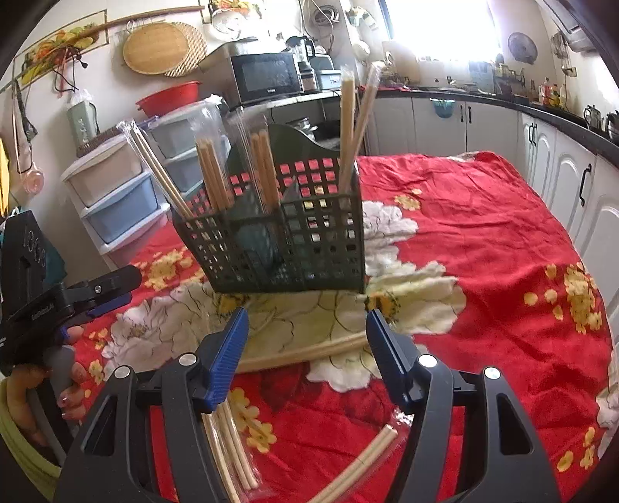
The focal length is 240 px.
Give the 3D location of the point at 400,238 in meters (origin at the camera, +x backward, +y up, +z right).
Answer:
(-0.265, 0.019, 0.109)

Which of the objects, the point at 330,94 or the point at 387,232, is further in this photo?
the point at 330,94

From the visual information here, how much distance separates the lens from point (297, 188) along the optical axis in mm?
222

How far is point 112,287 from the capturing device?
4.70 inches

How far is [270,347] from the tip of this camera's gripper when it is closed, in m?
0.08

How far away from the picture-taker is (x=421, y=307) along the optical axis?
186mm

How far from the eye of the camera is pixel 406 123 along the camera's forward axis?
4.843ft

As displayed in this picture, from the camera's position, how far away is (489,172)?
34.9cm

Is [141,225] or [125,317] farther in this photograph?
[141,225]

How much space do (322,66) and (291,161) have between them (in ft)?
5.75

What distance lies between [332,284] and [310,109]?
1.94m

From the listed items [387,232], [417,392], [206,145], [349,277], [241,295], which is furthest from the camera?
[387,232]

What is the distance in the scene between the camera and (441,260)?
21.9 cm

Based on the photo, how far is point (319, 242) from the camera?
197mm

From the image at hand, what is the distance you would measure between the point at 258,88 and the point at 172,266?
973 mm

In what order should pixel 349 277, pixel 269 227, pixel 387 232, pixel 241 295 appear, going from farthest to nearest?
pixel 387 232
pixel 241 295
pixel 349 277
pixel 269 227

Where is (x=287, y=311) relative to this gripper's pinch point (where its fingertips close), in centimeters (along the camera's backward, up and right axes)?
(-8.3, -1.5, -1.9)

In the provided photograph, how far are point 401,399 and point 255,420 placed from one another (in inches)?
5.04

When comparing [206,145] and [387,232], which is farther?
[387,232]

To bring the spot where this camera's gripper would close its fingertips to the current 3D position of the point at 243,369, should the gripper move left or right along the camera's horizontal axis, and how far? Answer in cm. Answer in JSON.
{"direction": "left", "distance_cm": 5.3}

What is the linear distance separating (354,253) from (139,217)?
86.5 centimetres

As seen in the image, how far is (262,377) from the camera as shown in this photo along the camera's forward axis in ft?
0.56

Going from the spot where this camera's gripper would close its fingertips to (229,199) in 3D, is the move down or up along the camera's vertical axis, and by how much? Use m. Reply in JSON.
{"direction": "up", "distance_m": 0.085}

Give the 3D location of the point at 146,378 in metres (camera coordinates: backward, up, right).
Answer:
(-0.065, -0.046, -0.060)

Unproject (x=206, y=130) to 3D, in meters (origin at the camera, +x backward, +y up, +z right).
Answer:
(-0.126, 0.079, -0.064)

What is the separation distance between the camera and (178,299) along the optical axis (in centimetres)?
25.7

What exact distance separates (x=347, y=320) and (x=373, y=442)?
10.5cm
